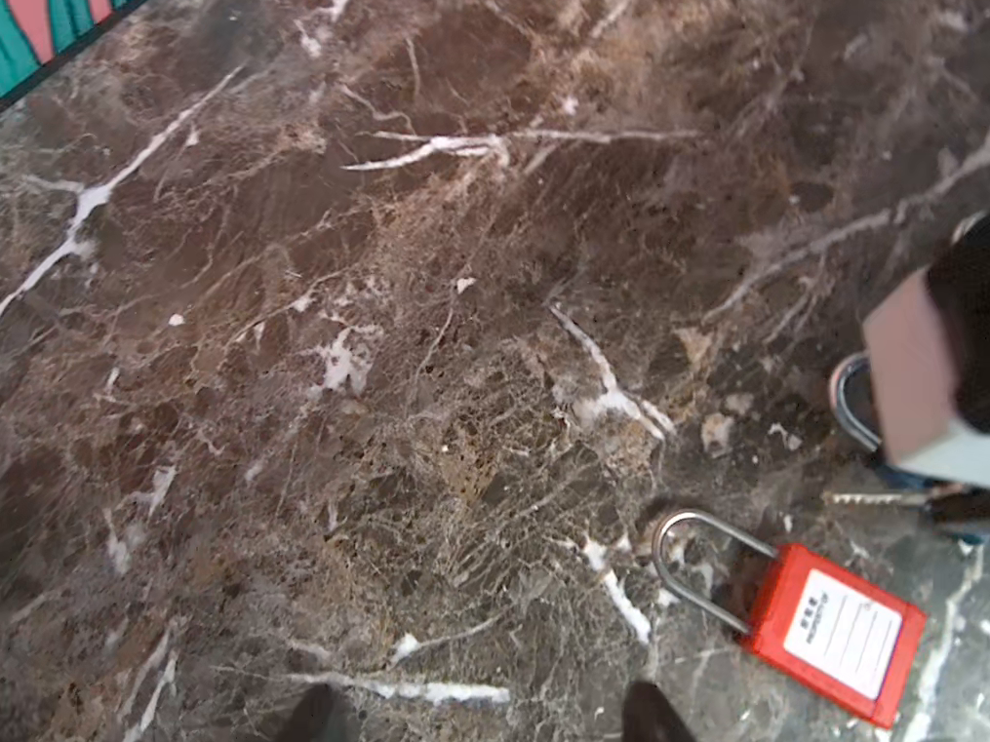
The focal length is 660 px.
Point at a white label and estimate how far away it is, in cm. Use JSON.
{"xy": [843, 634], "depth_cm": 21.8}
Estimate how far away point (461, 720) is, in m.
0.241
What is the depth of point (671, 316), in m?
0.281
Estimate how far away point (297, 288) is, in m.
0.306
